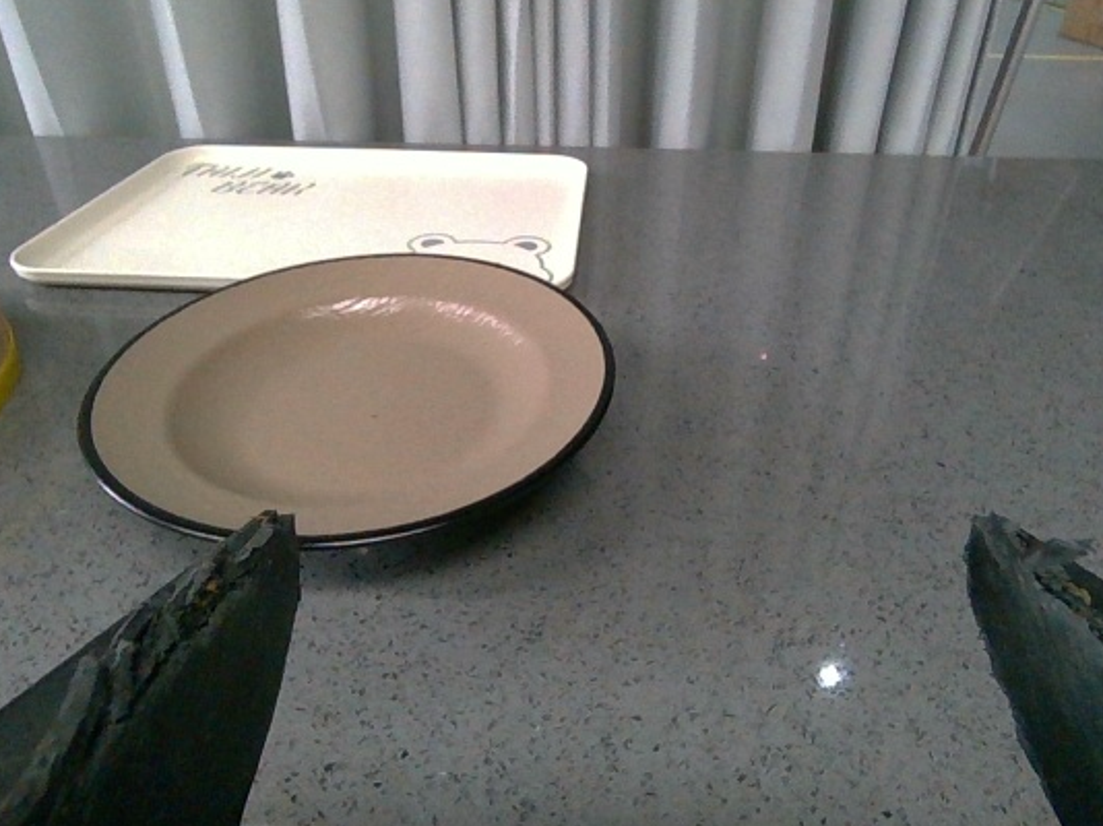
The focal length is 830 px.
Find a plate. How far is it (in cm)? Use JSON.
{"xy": [352, 395], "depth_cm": 38.5}
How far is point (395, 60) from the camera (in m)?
0.780
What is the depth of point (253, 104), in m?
0.812
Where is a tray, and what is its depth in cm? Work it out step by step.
Pixel: (308, 209)
Edge pixels: (65, 217), (581, 217)
Size in the image = 581 - 65 = 516 px
Actual size: about 37.5 cm
Distance from the camera = focal length * actual size / size in the image = 830 * 37.5 / 516 = 60.3 cm
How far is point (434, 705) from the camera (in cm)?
26.7
